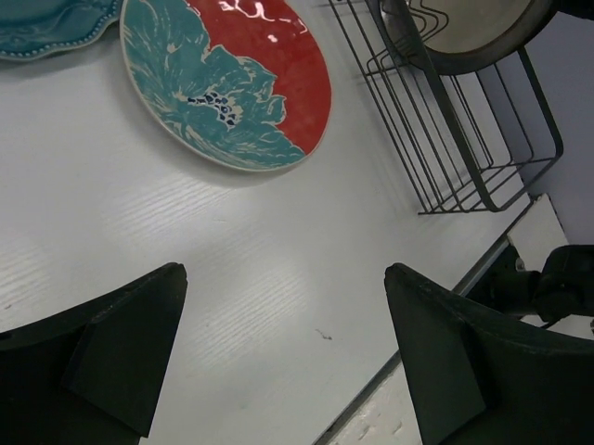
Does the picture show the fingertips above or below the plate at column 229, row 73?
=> below
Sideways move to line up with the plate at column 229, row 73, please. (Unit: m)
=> 0.061 m left
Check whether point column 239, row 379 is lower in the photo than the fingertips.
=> yes
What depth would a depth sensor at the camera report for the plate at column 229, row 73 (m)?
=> approximately 0.352 m
